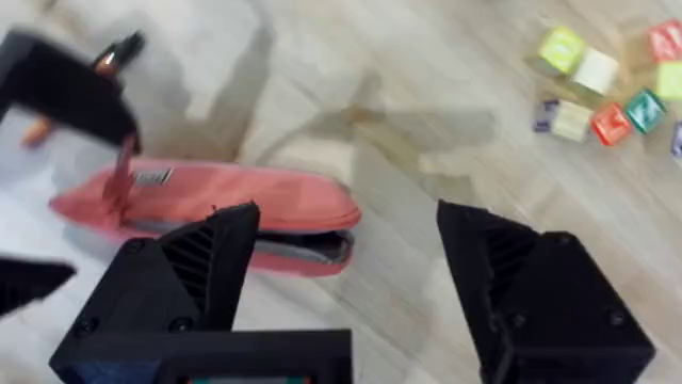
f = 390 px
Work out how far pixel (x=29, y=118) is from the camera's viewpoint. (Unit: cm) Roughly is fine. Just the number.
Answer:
34
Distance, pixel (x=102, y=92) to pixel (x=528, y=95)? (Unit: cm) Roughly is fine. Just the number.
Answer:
34
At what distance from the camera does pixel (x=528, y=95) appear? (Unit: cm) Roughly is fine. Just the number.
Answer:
36
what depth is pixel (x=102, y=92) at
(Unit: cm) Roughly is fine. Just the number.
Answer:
23
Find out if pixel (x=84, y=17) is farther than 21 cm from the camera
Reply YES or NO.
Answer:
YES
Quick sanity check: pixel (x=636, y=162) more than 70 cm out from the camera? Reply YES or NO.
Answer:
NO
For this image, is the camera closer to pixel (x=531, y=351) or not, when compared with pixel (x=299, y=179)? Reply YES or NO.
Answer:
YES
